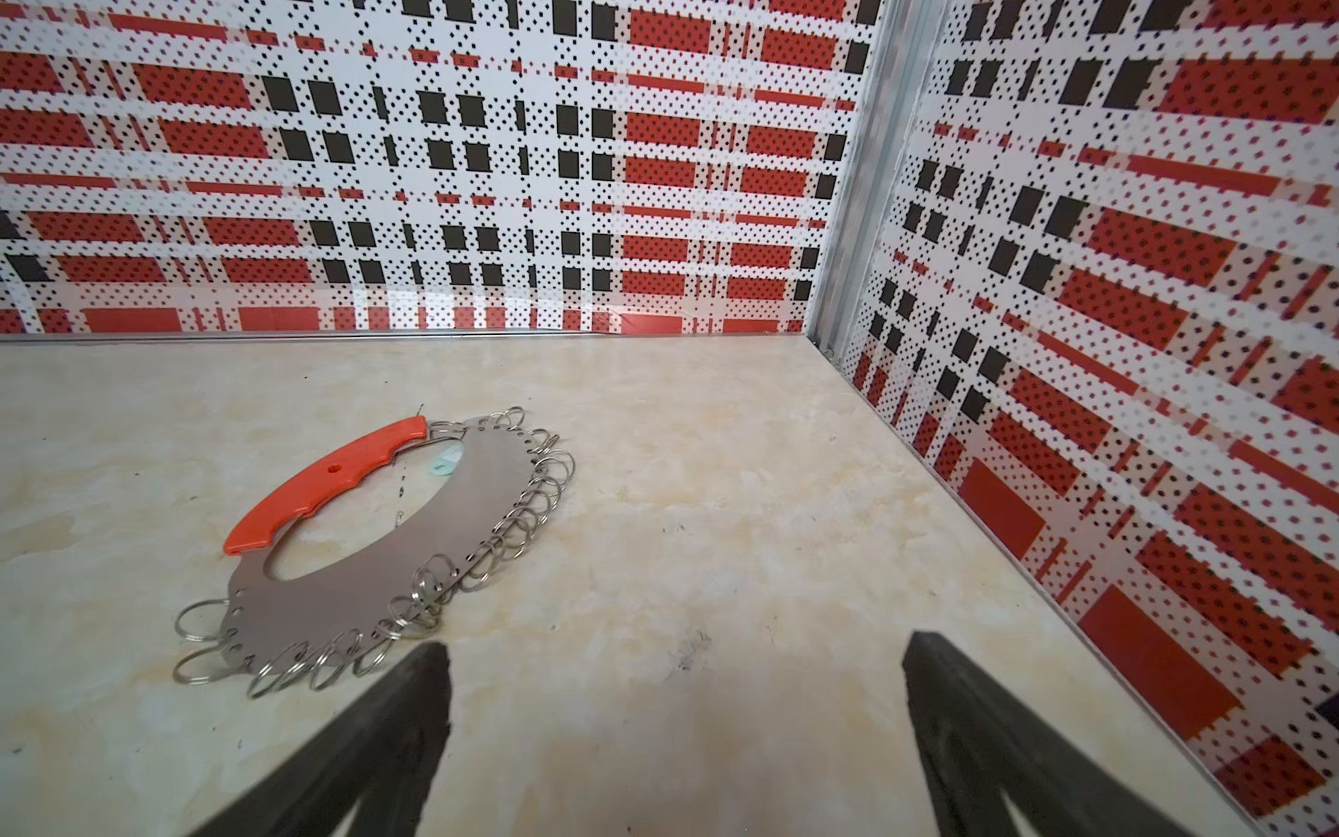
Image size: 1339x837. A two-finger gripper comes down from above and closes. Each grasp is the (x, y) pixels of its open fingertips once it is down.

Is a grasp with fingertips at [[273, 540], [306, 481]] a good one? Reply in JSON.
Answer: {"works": false, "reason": "too_narrow"}

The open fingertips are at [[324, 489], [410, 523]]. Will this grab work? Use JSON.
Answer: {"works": false, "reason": "finger_hits_object"}

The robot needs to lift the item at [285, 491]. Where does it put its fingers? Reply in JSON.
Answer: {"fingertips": [[301, 458], [381, 497]]}

